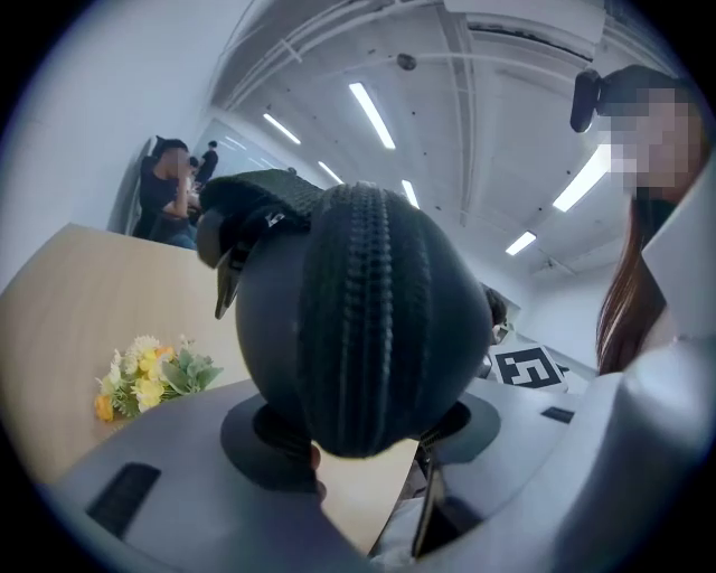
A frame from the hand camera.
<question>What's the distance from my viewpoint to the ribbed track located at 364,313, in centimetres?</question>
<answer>4.4 centimetres</answer>
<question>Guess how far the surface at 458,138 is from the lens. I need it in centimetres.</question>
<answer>195.4 centimetres</answer>
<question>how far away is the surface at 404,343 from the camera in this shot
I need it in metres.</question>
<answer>0.045 metres</answer>
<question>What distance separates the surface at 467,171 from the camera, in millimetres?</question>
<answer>2477 millimetres</answer>
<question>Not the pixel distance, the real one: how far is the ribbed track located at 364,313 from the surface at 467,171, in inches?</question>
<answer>147.5 inches</answer>
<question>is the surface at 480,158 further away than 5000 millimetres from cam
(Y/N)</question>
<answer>N</answer>
